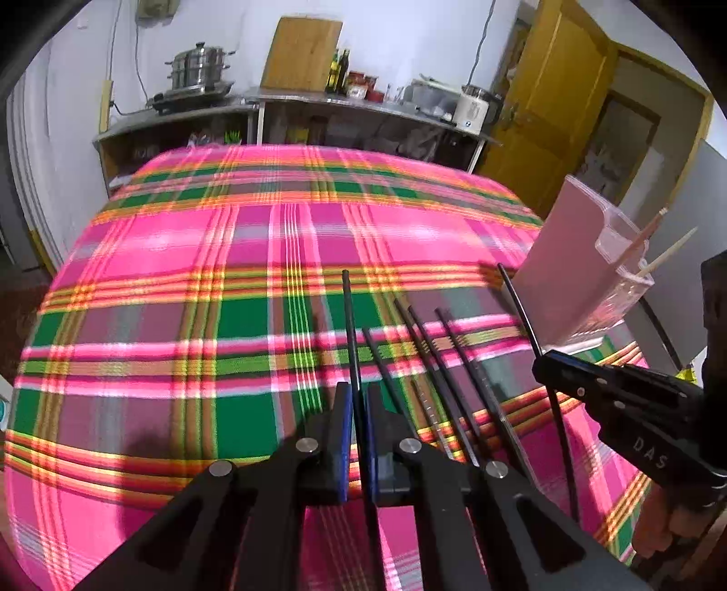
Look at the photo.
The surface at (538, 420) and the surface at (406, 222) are 24.3cm apart.
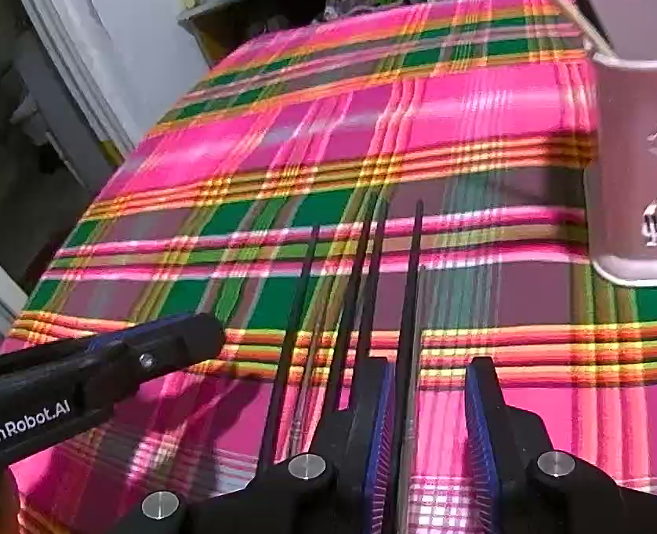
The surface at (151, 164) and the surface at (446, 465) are 42.6cm apart.
